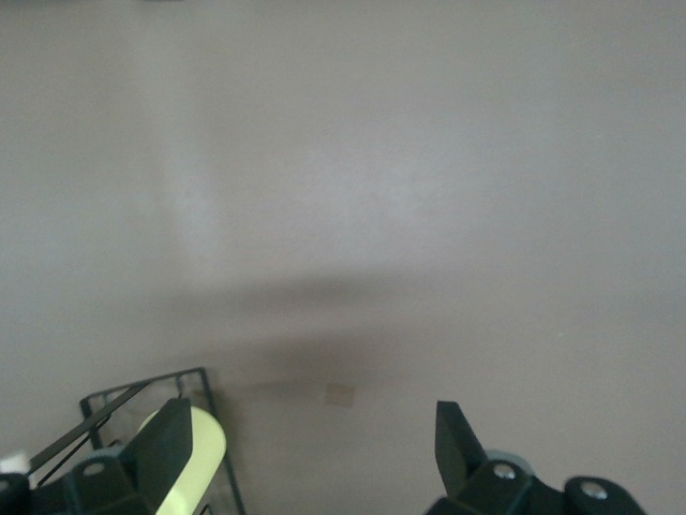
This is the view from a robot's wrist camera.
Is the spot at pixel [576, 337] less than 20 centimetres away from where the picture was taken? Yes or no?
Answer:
No.
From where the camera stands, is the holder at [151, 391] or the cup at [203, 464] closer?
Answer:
That's the cup.
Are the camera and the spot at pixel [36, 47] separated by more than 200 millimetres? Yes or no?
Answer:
Yes.
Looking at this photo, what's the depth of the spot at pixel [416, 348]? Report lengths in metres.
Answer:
Estimated at 0.431 metres.
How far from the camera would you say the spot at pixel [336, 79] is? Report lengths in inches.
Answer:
Close to 16.4 inches.
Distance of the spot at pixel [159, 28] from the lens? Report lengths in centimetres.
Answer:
Estimated at 41.3 centimetres.
